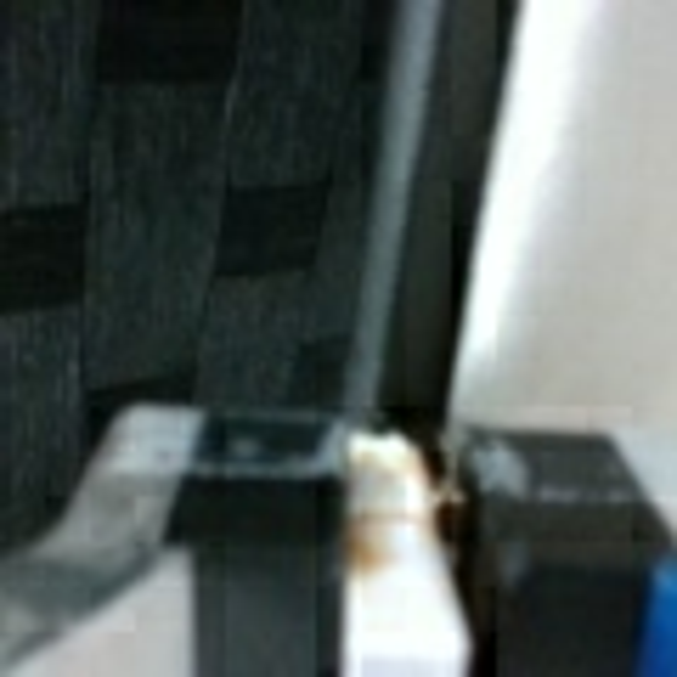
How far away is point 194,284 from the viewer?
25.0cm

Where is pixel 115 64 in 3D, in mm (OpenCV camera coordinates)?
(-58, -70, 202)

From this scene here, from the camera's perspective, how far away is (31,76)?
0.194 meters

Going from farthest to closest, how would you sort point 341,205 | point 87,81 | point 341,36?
point 341,205 > point 341,36 > point 87,81

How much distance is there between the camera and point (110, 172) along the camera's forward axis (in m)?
0.216

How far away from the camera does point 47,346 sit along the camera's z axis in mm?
235

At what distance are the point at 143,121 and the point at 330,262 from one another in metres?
0.080

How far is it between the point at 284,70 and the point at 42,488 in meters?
0.144

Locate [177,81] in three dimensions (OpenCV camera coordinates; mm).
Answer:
(-46, -70, 212)

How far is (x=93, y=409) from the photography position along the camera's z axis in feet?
0.841

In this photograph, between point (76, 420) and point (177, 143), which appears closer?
point (177, 143)

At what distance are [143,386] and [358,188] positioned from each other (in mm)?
89

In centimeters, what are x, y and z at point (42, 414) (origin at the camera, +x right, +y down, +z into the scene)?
(-9.3, 1.4, 24.8)

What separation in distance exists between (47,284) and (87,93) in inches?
2.02

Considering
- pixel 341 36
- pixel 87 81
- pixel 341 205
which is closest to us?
pixel 87 81

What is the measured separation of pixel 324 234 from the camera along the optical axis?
266 millimetres

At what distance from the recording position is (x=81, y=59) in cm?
19.7

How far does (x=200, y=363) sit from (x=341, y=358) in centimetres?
5.6

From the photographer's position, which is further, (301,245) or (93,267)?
(301,245)

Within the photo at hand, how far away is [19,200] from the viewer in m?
0.208

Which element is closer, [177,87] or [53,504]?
[177,87]

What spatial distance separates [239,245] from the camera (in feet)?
0.824

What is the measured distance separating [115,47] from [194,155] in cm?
3.4
